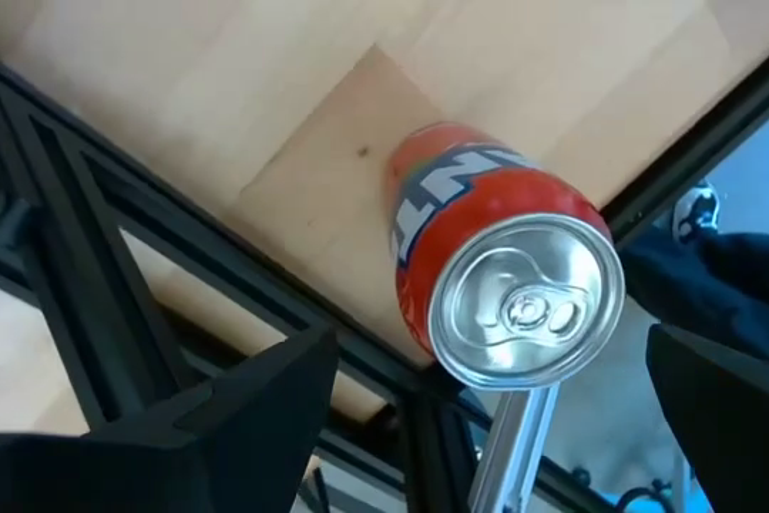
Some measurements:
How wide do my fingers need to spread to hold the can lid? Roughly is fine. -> around 2 inches
